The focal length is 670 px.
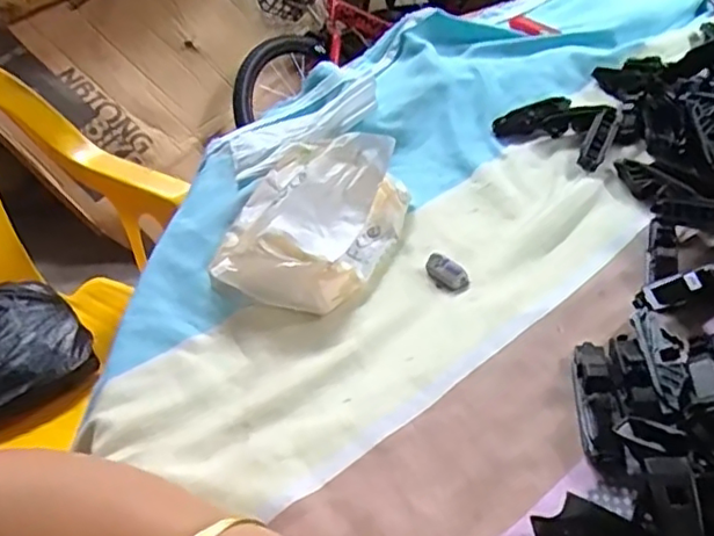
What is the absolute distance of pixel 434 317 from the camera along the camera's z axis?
16.49 inches

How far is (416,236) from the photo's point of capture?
1.604 ft

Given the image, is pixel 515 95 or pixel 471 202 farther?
pixel 515 95

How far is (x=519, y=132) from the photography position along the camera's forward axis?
1.907 ft

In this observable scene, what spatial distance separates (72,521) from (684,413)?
0.282 m

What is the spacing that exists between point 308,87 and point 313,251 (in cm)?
30.7

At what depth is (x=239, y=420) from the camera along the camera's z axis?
0.372 meters

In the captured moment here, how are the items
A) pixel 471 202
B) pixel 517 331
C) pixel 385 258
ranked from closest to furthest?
pixel 517 331, pixel 385 258, pixel 471 202

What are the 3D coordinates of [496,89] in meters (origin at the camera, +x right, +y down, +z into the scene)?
(0.131, -0.167, 0.634)

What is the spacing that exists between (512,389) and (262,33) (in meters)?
2.044

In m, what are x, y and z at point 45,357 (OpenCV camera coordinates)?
(-0.459, 0.132, 0.993)

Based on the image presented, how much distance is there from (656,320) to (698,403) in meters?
0.078

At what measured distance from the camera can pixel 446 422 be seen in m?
0.351

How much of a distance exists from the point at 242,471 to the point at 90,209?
1721 mm

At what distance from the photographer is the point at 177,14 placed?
2407mm

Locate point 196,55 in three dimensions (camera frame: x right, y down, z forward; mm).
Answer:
(-502, -665, 2105)

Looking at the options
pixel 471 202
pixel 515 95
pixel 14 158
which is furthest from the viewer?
pixel 14 158

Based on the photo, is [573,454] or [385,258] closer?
[573,454]

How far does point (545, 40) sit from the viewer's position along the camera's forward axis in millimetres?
710

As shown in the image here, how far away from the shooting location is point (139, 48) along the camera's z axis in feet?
7.106

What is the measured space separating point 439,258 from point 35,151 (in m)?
1.651

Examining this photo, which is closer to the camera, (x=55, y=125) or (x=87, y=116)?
(x=55, y=125)

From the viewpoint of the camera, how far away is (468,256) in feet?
1.536
